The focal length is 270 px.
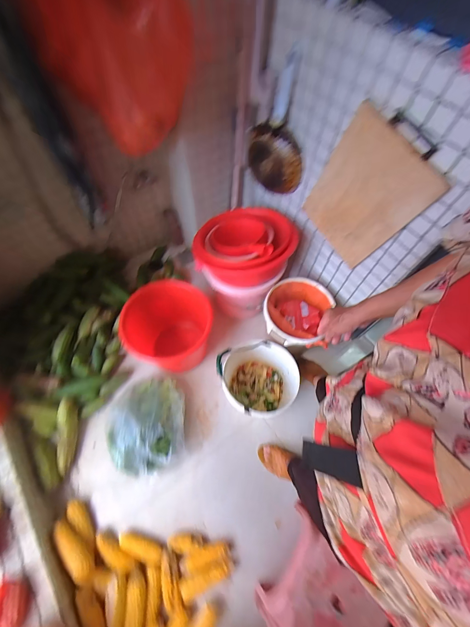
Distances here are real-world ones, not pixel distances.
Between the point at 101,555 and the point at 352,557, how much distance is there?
94.7 cm

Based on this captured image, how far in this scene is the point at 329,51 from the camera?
2.059ft

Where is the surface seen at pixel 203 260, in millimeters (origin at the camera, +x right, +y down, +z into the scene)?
(-106, -180, 922)

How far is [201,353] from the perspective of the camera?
4.052 ft

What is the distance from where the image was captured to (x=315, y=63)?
2.176ft

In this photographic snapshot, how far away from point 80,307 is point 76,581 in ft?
3.142

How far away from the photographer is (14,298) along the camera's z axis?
1.142 metres

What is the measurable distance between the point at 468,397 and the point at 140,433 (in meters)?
0.969

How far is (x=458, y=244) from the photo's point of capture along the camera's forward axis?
0.258 metres

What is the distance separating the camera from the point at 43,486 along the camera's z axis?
3.119 ft

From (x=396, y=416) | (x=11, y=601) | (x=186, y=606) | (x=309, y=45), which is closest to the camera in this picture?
(x=396, y=416)

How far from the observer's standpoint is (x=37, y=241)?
1.097 m

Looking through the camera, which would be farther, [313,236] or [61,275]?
[61,275]

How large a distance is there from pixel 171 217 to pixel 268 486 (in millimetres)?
1310

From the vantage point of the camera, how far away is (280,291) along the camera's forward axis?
110.9cm

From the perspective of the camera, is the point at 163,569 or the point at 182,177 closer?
the point at 163,569

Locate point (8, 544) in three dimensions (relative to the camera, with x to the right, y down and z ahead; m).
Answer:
(-0.676, 0.690, 0.814)

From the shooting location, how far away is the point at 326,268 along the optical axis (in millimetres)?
1077

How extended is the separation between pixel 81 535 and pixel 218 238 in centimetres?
113.1

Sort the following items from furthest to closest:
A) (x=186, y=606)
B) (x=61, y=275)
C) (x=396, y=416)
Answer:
(x=61, y=275)
(x=186, y=606)
(x=396, y=416)

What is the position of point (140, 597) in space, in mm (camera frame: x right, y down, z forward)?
(-287, 862, 826)

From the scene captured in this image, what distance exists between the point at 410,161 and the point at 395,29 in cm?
26.0

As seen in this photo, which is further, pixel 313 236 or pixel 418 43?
pixel 313 236
